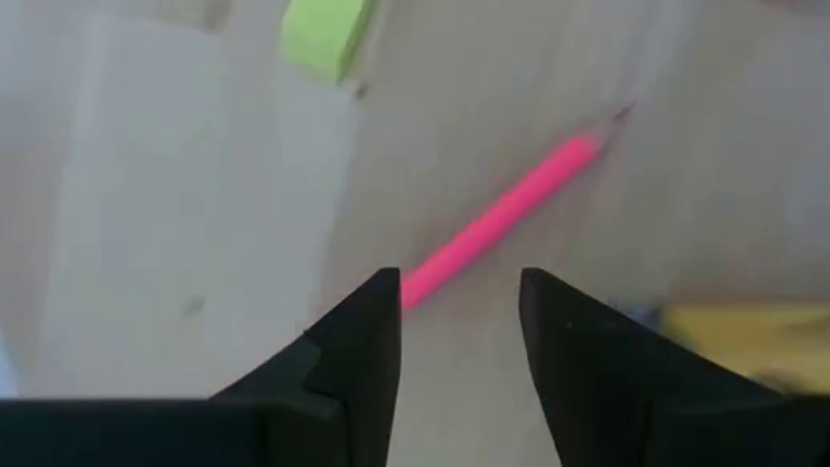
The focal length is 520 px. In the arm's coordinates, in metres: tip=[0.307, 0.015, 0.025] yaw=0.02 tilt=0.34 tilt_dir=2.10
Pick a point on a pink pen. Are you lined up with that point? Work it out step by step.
Pink pen: at (516, 206)
Going straight down, the gripper lands at: (474, 265)
Gap right in the image ≈ 0.011 m
Gap up in the image ≈ 0.017 m
Image right, in the arm's axes = (cos(yaw), sin(yaw)) = (cos(0.02), sin(0.02)) = (1.000, 0.020)
Image up, in the arm's axes = (-sin(yaw), cos(yaw)) = (-0.020, 1.000)
Move = gap right × image right + gap up × image up = 0.011 × (1.000, 0.020) + 0.017 × (-0.020, 1.000) = (0.011, 0.017) m
New position = tip + move = (0.307, 0.015) + (0.011, 0.017) = (0.318, 0.032) m
Distance to move = √(0.011² + 0.017²) = 0.02025 m
Lined up (within 0.02 m)? 0.02025 ≥ 0.02, so no
